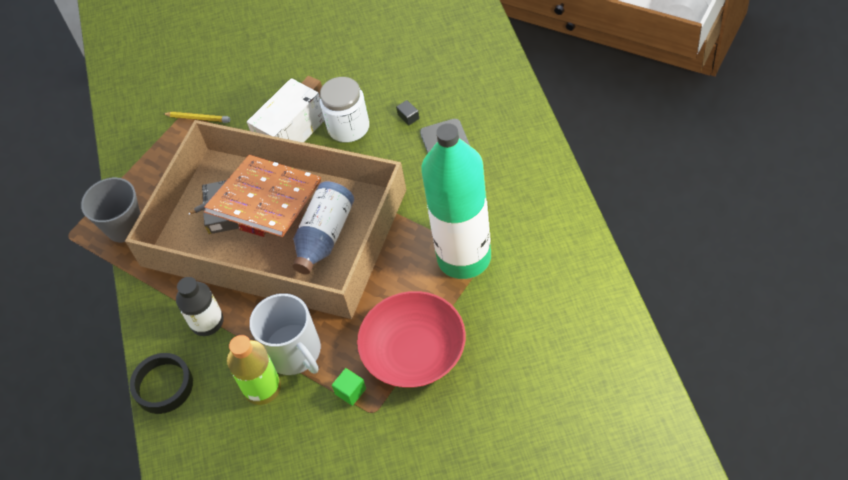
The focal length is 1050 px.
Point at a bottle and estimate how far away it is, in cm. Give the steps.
Location: (198, 307)
Edges: (182, 314), (213, 297)
Span in pixels = sqrt((213 - 182)^2 + (314 - 297)^2) = 35 px
Real span ≈ 5.2 cm
Depth = focal length * real span / span in pixels = 1050 * 5.2 / 35 = 156.0 cm
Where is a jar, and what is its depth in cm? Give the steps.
Location: (344, 109)
Edges: (336, 78), (351, 140)
Span in pixels = sqrt((351 - 336)^2 + (140 - 78)^2) = 64 px
Real span ≈ 11.1 cm
Depth = focal length * real span / span in pixels = 1050 * 11.1 / 64 = 182.1 cm
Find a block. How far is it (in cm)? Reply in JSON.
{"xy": [407, 112], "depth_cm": 184.7}
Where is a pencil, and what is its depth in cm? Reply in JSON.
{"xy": [198, 117], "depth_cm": 191.3}
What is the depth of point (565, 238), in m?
1.695
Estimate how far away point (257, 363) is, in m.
1.506
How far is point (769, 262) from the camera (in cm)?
263.1
